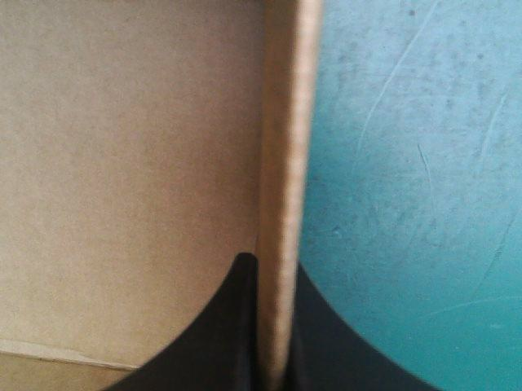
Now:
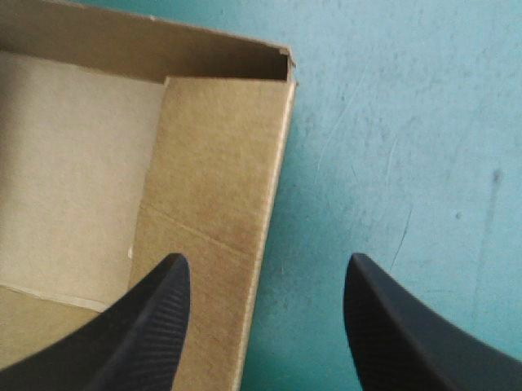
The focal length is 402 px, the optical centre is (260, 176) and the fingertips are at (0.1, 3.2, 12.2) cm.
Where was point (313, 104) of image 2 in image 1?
[355, 25]
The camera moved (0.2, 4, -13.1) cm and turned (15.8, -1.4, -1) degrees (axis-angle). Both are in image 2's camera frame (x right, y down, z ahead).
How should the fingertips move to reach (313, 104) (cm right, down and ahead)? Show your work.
Same point in image 1: (355, 25)
Lens distortion: small
With the camera's turn undone = (355, 25) rotated by (-15.8, 1.4, 1) degrees = (361, 143)
Disparity in x = 361 - 313 = 48 px
Pixels from centre = 361 - 260 = 101 px
Depth = (focal length * move right - pixels from centre * move ahead) / disparity = (402 * 0.2 - 101 * (-13.1)) / 48 = (80.4 - (-1323.1)) / 48 = 1403.5 / 48 = 29.2 cm
Right of the camera = (x - centre x) * depth / focal length = (313 - 260) * 29.2 / 402 = 3.8 cm
Down from the camera = (y - centre y) * depth / focal length = (104 - 176) * 29.2 / 402 = -5.2 cm
From the fingertips = (right, down, depth) - fingertips = (3.8, -5.2, 29.2) - (0.1, 3.2, 12.2) = (3.7, -8.4, 17.0) cm
Between the fingers? no
